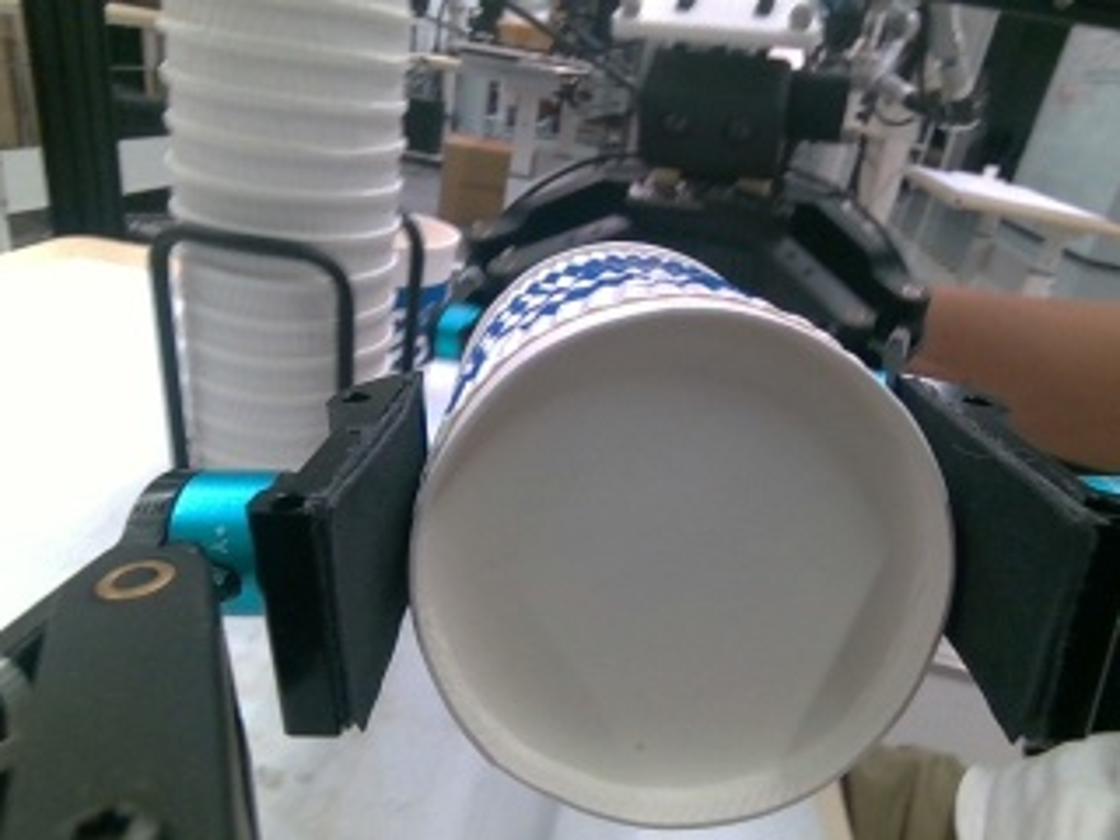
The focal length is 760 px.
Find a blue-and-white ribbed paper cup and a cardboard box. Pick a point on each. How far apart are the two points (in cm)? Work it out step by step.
Blue-and-white ribbed paper cup: at (684, 544), depth ≈ 8.0 cm
Cardboard box: at (477, 159), depth ≈ 320.1 cm
Gap across the image ≈ 120.7 cm
Depth gap = 320.1 - 8.0 = 312.1 cm
Straight-line distance = sqrt(gap across the image^2 + depth gap^2) = sqrt(120.7^2 + 312.1^2) = 334.6 cm
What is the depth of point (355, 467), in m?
0.077
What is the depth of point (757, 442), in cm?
7.8
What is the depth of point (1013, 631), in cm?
7.5
